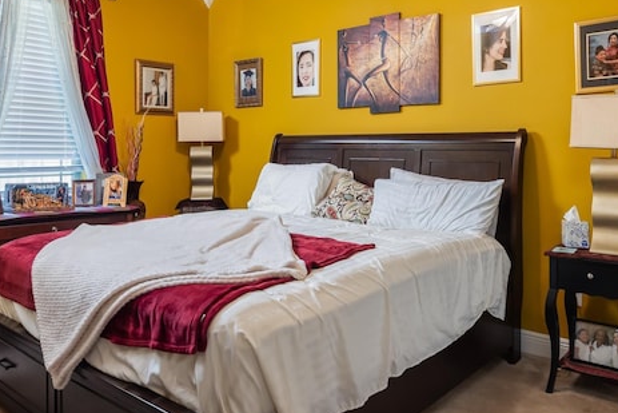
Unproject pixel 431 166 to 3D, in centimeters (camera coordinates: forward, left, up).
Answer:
(349, -82, 27)

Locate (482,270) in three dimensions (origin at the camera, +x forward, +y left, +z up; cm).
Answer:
(274, -90, -33)

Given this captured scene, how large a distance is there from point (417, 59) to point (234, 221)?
1813mm

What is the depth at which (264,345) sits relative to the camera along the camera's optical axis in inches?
60.6

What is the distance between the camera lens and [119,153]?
14.7 feet

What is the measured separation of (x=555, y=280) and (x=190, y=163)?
11.0 feet

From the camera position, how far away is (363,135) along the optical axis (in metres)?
3.91

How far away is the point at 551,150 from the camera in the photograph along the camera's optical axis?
123 inches

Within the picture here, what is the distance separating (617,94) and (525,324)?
1.50 metres

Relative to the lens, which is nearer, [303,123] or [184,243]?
[184,243]

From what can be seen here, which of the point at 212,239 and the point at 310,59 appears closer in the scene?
the point at 212,239

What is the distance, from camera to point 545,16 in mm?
3098

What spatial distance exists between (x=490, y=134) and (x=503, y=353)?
1.32 meters

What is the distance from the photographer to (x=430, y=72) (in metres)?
3.59

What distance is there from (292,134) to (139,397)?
10.1 feet

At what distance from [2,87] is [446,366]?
137 inches

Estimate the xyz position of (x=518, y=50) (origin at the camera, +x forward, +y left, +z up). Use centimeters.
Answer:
(320, -130, 97)

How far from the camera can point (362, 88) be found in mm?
3982

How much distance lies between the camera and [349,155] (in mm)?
3944

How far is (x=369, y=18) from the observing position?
391 cm

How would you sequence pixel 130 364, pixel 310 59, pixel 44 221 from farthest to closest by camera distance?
pixel 310 59 > pixel 44 221 > pixel 130 364

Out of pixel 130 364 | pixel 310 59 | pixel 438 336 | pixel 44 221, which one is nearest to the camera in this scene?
pixel 130 364
